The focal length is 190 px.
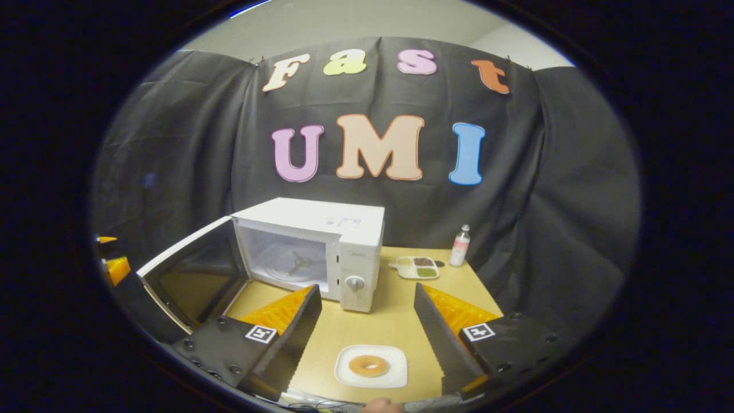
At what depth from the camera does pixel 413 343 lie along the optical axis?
0.311 meters

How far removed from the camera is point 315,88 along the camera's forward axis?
0.642 m

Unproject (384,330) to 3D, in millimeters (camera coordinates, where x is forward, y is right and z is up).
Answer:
(361, 39, -333)

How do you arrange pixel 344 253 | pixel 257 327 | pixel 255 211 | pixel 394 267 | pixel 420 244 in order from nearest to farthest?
pixel 257 327
pixel 344 253
pixel 255 211
pixel 394 267
pixel 420 244

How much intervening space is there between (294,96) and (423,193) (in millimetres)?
799

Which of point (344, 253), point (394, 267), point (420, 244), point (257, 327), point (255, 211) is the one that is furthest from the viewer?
point (420, 244)

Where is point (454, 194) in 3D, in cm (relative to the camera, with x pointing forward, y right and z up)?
(72.8, 37.1, 7.8)

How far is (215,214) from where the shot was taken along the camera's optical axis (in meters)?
0.840

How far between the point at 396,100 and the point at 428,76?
0.735ft

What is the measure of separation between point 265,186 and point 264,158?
0.527 feet

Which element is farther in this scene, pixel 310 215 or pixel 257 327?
pixel 310 215

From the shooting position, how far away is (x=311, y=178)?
77.7 cm

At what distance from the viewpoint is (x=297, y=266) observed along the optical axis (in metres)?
0.513

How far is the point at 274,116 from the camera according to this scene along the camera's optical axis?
2.310 ft

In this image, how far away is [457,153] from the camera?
66.9 centimetres

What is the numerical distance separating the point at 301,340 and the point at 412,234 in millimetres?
763

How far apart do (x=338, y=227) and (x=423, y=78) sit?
30.77 inches

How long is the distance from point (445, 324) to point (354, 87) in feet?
2.897

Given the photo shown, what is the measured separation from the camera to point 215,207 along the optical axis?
0.831m

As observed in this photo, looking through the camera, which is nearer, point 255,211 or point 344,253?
point 344,253

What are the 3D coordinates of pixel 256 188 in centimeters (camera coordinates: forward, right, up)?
(81.8, -58.3, 13.1)

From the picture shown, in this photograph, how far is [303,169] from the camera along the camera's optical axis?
0.768 metres

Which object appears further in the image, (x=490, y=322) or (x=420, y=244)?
(x=420, y=244)
